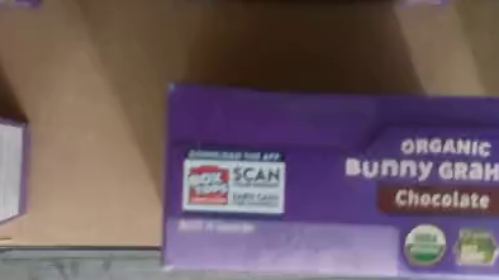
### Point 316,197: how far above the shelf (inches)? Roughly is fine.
8

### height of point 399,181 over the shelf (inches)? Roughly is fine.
8

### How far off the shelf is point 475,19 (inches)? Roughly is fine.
0

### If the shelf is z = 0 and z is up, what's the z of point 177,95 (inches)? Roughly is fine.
8

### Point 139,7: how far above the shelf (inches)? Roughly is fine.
0

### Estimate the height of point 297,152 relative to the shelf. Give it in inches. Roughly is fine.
8

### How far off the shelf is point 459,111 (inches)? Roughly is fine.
8

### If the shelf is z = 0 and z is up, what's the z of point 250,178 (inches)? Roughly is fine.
8

